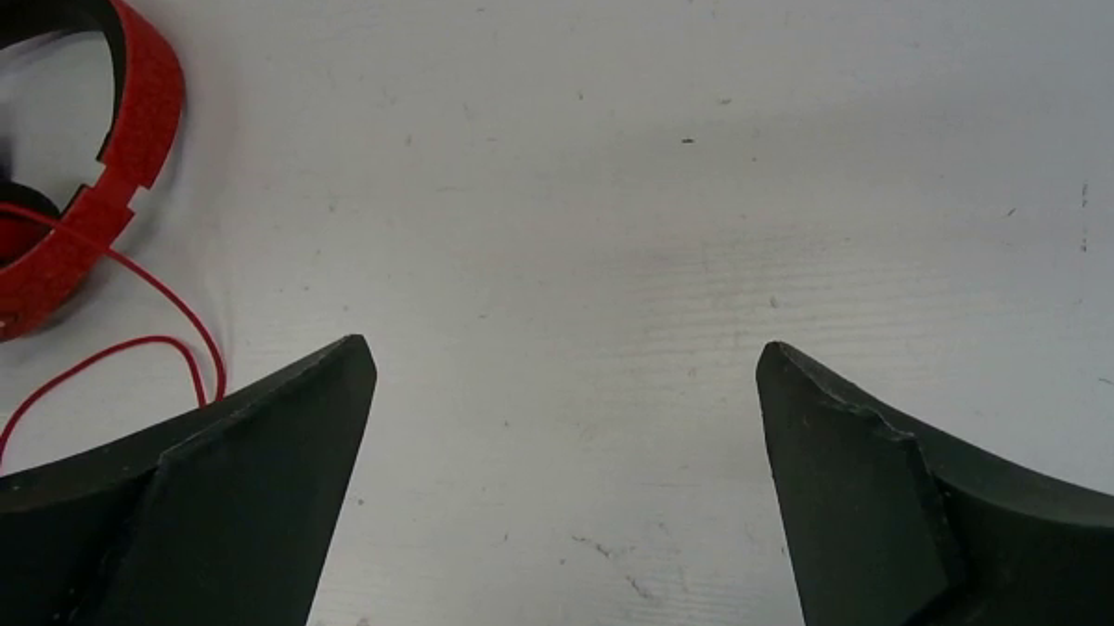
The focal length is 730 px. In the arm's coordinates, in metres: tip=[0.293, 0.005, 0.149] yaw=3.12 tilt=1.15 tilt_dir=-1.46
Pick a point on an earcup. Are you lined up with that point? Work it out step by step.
Earcup: pixel (23, 234)
Spot straight below the gripper: (679, 404)
Gap right in the picture ≈ -0.302 m
Gap up in the picture ≈ 0.079 m
Picture right, in the arm's axes = (cos(yaw), sin(yaw)) = (cos(3.12), sin(3.12)) = (-1.000, 0.022)
Picture up, in the arm's axes = (-sin(yaw), cos(yaw)) = (-0.022, -1.000)
Move = gap right * picture right + gap up * picture up = -0.302 * (-1.000, 0.022) + 0.079 * (-0.022, -1.000) = (0.300, -0.086) m
Goal = tip + move = (0.293, 0.005) + (0.300, -0.086) = (0.593, -0.081) m
Length of the move = sqrt(0.300^2 + (-0.086)^2) = 0.312 m
Lined up (within 0.02 m)? 0.312 >= 0.02, so no
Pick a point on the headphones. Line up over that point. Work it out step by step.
Headphones: pixel (47, 262)
Spot straight below the gripper: (679, 404)
Gap right in the picture ≈ -0.277 m
Gap up in the picture ≈ 0.062 m
Picture right, in the arm's axes = (cos(yaw), sin(yaw)) = (cos(3.12), sin(3.12)) = (-1.000, 0.022)
Picture up, in the arm's axes = (-sin(yaw), cos(yaw)) = (-0.022, -1.000)
Move = gap right * picture right + gap up * picture up = -0.277 * (-1.000, 0.022) + 0.062 * (-0.022, -1.000) = (0.276, -0.068) m
Goal = tip + move = (0.293, 0.005) + (0.276, -0.068) = (0.569, -0.063) m
Length of the move = sqrt(0.276^2 + (-0.068)^2) = 0.284 m
Lined up before the move (within 0.02 m)? 0.284 >= 0.02, so no
